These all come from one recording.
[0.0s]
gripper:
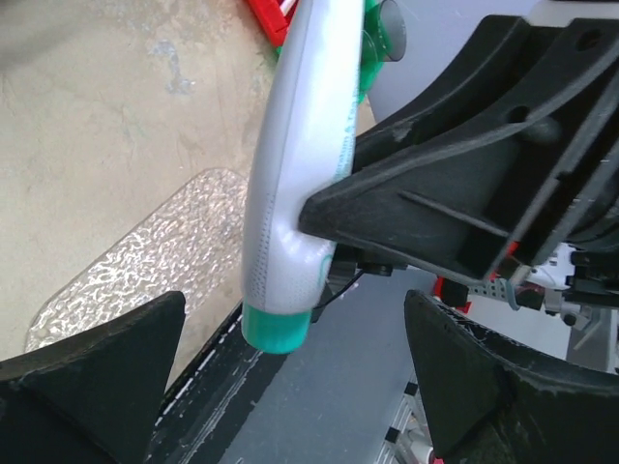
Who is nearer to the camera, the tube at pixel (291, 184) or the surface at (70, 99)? the tube at pixel (291, 184)
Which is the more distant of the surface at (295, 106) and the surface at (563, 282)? the surface at (563, 282)
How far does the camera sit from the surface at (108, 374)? approximately 9.0 cm
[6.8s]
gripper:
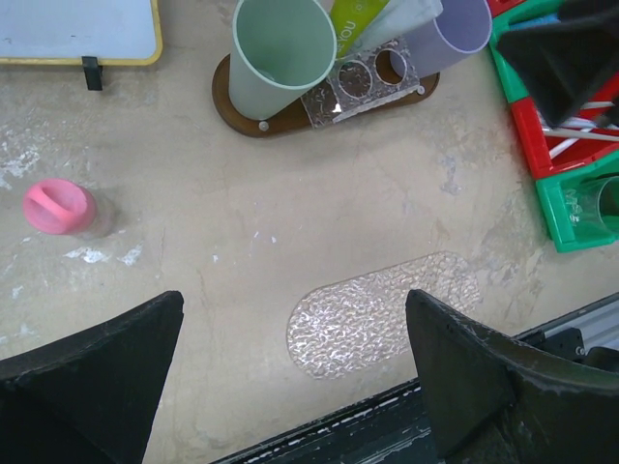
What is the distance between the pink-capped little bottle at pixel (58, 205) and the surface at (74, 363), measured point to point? approximately 23.2 cm
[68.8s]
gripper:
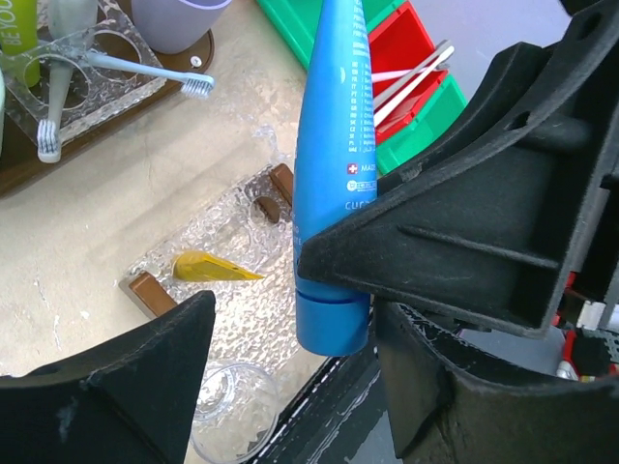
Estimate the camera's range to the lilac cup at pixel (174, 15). approximately 30.8 cm
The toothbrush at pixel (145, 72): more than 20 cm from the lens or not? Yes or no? yes
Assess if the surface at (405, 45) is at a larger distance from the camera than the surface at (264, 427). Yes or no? yes
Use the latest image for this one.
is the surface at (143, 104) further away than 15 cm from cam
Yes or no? yes
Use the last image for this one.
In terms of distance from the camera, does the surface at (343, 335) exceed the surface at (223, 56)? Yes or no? no
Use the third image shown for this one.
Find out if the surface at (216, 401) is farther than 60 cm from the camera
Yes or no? no
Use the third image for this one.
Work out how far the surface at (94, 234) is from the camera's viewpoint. approximately 35.5 cm
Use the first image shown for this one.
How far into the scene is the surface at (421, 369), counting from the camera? approximately 12.3 cm
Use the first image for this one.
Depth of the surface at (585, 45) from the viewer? approximately 12.7 cm
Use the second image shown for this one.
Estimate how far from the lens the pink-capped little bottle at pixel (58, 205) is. approximately 26.5 cm
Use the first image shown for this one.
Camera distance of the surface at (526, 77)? approximately 13.4 cm
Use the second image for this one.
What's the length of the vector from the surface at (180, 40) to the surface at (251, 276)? approximately 28.0 cm
